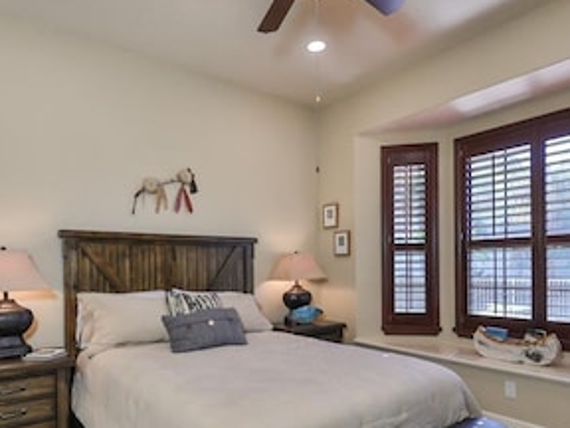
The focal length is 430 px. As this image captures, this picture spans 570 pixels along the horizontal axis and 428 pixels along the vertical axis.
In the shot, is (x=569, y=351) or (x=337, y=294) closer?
(x=569, y=351)

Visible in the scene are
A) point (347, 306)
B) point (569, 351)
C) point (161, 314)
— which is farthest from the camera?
point (347, 306)

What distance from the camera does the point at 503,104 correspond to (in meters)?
3.77

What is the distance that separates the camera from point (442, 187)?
4.34 metres

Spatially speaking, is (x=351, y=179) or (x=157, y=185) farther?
(x=351, y=179)

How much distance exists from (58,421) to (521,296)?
3.67m

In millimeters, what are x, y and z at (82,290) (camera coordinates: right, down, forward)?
(-1526, 575, 2995)

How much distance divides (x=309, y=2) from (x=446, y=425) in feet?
8.69

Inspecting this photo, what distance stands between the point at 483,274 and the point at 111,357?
128 inches

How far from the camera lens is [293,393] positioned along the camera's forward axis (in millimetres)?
1796

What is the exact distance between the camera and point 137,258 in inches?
130

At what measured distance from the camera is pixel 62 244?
298cm

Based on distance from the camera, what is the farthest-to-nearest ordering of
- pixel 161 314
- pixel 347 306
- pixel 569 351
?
pixel 347 306
pixel 569 351
pixel 161 314

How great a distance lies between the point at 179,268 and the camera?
11.6 feet

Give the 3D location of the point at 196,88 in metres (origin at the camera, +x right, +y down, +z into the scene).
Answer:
(-0.84, -1.12, 3.89)

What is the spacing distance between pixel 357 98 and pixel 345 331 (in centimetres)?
235

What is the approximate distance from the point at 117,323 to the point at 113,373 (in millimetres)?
552

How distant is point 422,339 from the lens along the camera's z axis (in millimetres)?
4172

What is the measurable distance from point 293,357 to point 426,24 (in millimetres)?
2518

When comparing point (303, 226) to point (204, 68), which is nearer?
point (204, 68)

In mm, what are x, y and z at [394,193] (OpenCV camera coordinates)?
(1055, -182, 4441)

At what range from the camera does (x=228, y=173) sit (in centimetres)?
405

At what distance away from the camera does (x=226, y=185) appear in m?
4.03
